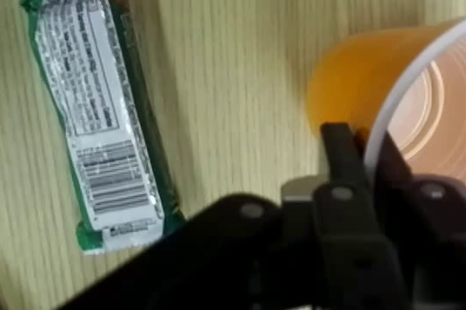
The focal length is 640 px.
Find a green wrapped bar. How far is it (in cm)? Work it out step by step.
Pixel: (97, 113)
Opposite edges: (57, 112), (147, 90)
Span in the image = sqrt((147 - 57)^2 + (112 - 90)^2) = 93 px
Actual span ≈ 4.0 cm
Depth = focal length * actual span / span in the image = 640 * 4.0 / 93 = 27.5 cm
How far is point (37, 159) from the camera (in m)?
0.308
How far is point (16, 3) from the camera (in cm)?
28.9
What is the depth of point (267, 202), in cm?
12.4
